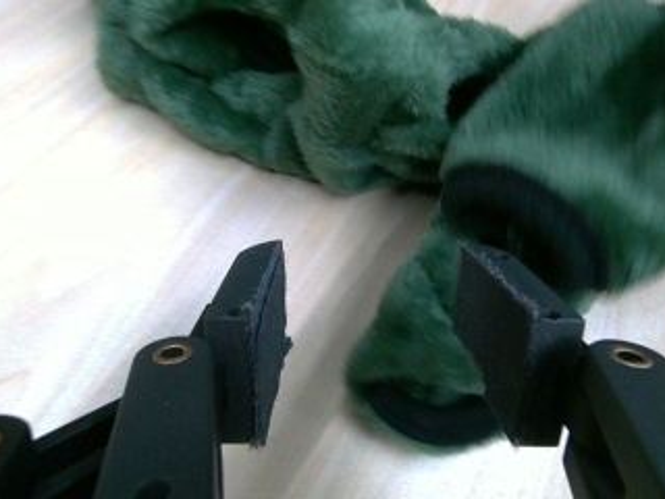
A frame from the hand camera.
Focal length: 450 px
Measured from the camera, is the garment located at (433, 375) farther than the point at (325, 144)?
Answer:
no
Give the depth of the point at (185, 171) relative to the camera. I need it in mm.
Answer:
168 mm
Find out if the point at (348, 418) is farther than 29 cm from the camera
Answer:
no
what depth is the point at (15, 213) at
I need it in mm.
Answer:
153 mm
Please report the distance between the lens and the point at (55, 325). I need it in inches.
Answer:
5.5 in
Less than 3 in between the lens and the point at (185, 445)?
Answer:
yes
